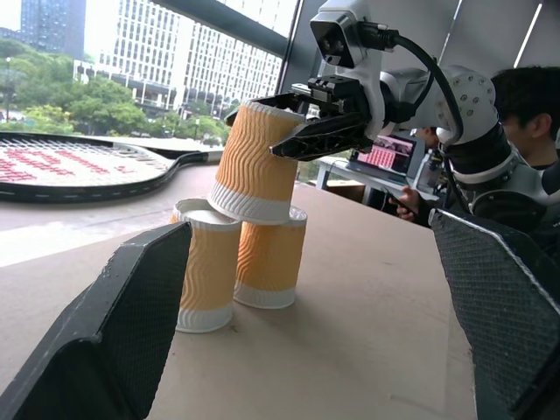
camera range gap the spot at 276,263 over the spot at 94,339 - 25.5 centimeters
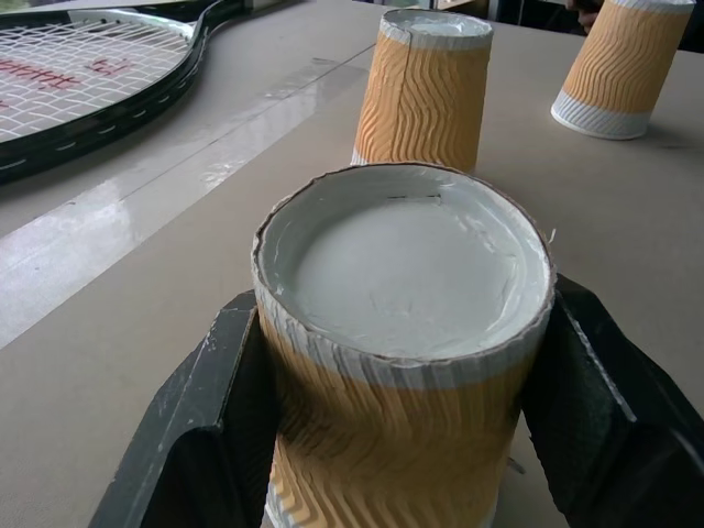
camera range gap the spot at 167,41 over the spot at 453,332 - 32.1 centimeters
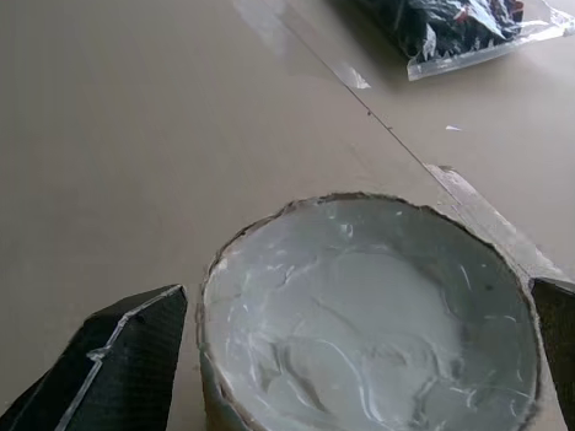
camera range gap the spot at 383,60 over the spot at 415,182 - 9.3 centimeters
